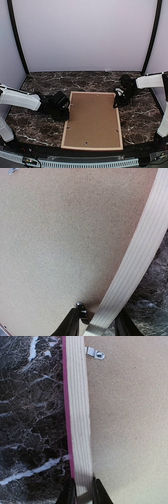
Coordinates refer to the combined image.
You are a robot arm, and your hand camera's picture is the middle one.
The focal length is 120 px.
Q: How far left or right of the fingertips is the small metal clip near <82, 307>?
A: Left by 1.4 cm
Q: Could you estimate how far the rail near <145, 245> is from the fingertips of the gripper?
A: Roughly 6.8 cm
